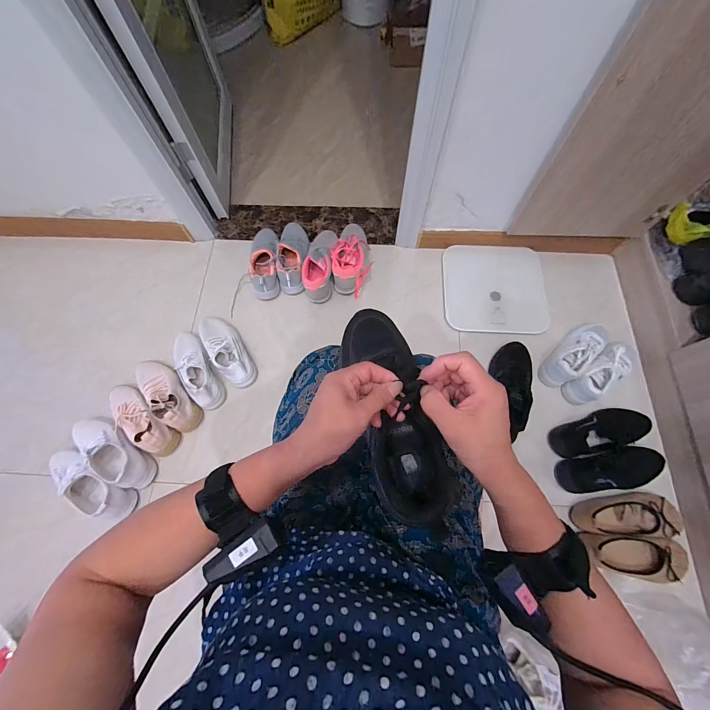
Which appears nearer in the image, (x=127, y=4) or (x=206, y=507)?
(x=206, y=507)

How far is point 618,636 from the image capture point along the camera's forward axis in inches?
10.51

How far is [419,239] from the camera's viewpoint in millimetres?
1006

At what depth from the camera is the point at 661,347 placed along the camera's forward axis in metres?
0.840

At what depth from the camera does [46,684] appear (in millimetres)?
196

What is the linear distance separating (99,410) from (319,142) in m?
1.239

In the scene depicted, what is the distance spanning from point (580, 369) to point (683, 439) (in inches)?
10.70

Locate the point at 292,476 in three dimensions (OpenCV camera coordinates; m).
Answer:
(-0.057, 0.111, 0.286)

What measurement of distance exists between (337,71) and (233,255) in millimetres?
1069

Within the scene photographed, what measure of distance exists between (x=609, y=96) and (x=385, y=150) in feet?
2.543

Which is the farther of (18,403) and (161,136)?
(18,403)

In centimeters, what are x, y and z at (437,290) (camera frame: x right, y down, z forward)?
(26.1, -20.4, 99.2)

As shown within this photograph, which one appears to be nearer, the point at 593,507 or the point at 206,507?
the point at 206,507

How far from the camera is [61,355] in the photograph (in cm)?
99.3

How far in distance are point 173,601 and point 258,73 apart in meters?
1.962

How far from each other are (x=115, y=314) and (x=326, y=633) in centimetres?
114.4

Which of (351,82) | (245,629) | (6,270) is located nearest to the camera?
(245,629)

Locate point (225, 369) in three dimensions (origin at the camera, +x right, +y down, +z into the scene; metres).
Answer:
(-0.362, 0.039, 0.882)

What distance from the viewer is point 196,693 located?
0.664ft

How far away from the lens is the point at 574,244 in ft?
3.292

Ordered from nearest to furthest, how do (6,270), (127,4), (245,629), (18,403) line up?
(245,629) → (127,4) → (18,403) → (6,270)

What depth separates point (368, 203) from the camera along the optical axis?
110.8 cm

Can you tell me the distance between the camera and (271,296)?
37.82 inches
